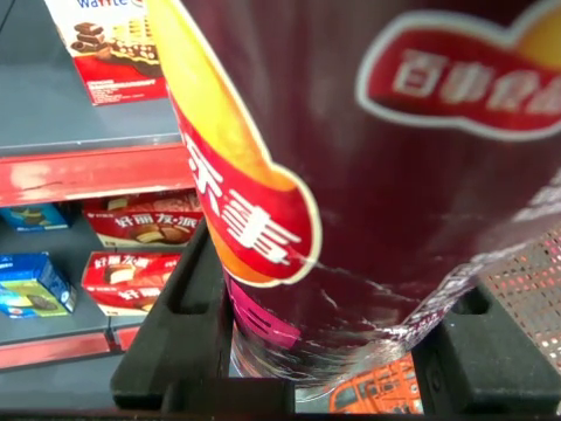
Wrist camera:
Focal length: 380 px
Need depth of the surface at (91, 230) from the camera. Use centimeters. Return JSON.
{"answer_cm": 72.3}
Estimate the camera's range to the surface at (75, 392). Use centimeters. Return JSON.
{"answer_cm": 62.7}
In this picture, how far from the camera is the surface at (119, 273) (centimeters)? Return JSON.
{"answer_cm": 57.7}
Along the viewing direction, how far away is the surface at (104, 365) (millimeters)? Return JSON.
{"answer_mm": 651}
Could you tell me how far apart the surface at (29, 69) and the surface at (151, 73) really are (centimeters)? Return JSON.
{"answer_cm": 13.9}
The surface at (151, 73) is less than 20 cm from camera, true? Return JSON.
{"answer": false}
